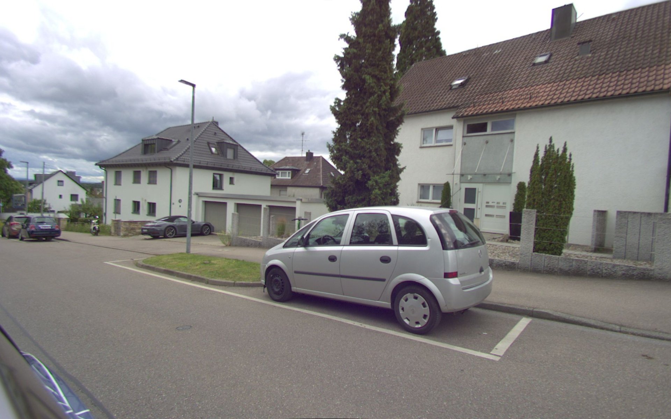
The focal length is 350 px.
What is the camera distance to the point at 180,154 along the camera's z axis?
30.4m

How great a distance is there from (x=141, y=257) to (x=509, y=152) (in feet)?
50.5

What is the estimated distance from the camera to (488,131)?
1475 centimetres

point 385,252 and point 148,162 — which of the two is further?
point 148,162

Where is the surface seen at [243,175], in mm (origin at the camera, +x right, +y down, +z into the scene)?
(-8477, -3074, 34052)

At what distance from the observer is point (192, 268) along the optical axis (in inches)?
379

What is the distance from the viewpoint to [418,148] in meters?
17.8

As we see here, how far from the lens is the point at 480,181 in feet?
48.7

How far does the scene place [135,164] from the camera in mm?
31941

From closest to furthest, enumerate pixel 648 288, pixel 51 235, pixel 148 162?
pixel 648 288
pixel 51 235
pixel 148 162

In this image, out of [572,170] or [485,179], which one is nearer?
[572,170]

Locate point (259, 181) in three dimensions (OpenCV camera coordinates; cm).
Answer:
(-730, -266, 3588)

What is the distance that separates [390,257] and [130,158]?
124ft

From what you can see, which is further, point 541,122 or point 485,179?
point 485,179

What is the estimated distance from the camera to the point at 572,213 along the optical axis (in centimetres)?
894

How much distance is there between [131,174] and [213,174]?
27.5 feet

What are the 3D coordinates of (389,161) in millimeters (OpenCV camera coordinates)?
(2215, -1715, 12979)

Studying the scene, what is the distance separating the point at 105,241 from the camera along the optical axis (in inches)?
917

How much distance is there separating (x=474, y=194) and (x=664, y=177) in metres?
5.94

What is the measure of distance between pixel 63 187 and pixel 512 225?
7943 centimetres

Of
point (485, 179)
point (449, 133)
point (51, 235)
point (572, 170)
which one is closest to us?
point (572, 170)

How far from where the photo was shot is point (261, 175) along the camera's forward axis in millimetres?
35456

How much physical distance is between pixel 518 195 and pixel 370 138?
6.08 metres
